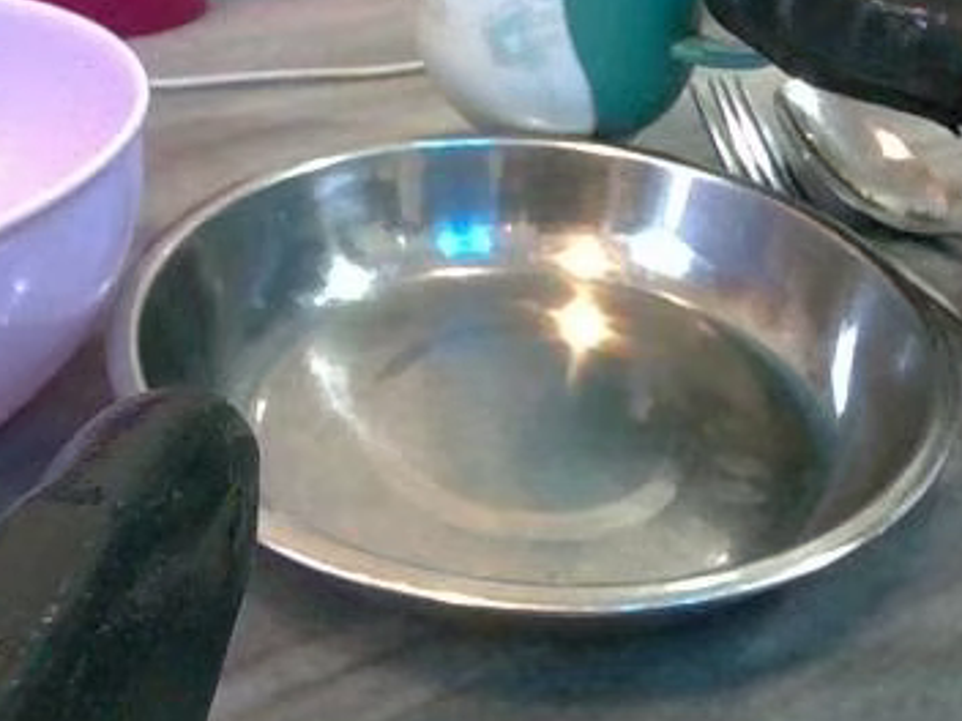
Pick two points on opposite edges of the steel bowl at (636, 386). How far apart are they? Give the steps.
Actual size ~ 14.9 cm
Endpoints: (109, 339), (956, 416)
Size in pixels = sqrt((956 - 109)**2 + (416 - 339)**2) = 850 px
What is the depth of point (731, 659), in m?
0.191
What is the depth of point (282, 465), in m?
0.206
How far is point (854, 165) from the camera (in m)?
0.326
